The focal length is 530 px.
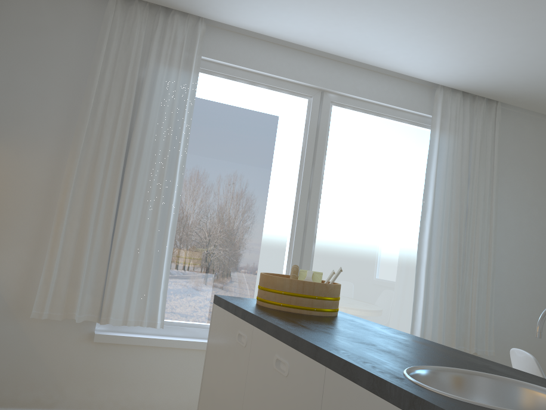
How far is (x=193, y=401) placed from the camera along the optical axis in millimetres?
3556

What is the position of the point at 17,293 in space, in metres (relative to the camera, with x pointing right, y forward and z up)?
(-1.53, 3.20, -0.53)

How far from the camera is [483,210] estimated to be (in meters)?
4.38

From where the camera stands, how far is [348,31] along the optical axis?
3.47m

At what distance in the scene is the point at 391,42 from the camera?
355 cm

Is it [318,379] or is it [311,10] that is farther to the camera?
[311,10]

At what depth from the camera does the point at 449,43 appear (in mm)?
3448

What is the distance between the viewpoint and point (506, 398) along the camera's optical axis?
4.59ft

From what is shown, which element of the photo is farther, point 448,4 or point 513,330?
point 513,330

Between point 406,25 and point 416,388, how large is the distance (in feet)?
8.71

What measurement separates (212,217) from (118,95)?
1.05m

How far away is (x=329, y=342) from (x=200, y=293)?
2.19 meters

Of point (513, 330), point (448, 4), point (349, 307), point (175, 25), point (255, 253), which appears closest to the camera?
point (448, 4)

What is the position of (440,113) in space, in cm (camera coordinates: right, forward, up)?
(137, 428, 75)

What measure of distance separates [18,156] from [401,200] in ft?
9.30

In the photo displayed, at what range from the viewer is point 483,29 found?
3.19 metres

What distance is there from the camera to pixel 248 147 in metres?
3.84

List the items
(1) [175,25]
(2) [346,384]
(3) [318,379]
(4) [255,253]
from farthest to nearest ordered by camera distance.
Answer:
(4) [255,253]
(1) [175,25]
(3) [318,379]
(2) [346,384]

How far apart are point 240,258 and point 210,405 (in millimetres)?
1531

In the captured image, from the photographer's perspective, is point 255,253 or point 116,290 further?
point 255,253

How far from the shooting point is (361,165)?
13.7 feet

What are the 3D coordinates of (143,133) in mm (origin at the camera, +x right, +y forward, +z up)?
(-843, 3406, 462)

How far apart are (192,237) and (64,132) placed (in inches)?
42.7
